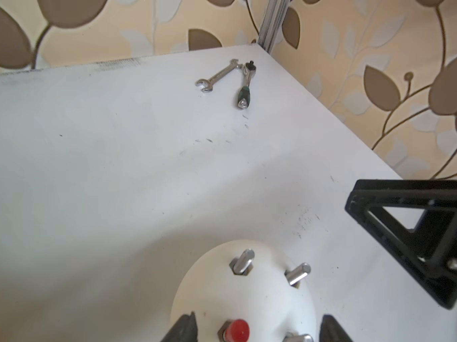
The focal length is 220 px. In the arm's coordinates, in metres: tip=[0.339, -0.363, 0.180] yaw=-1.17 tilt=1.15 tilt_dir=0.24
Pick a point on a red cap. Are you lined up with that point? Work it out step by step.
Red cap: pixel (237, 331)
Where the gripper would land if lowered vertically: (237, 337)
Offset right in the image ≈ -0.001 m
Offset up in the image ≈ 0.004 m
Image right, in the arm's axes = (cos(yaw), sin(yaw)) = (cos(-1.17), sin(-1.17)) = (0.390, -0.921)
Image up, in the arm's axes = (-sin(yaw), cos(yaw)) = (0.921, 0.390)
Move = offset right × image right + offset up × image up = -0.001 × (0.390, -0.921) + 0.004 × (0.921, 0.390) = (0.003, 0.002) m
Target = tip + move = (0.339, -0.363) + (0.003, 0.002) = (0.342, -0.361) m
Length of the move = √(0.003² + 0.002²) = 0.004 m
Lined up (within 0.02 m)? 0.004 < 0.02, so yes
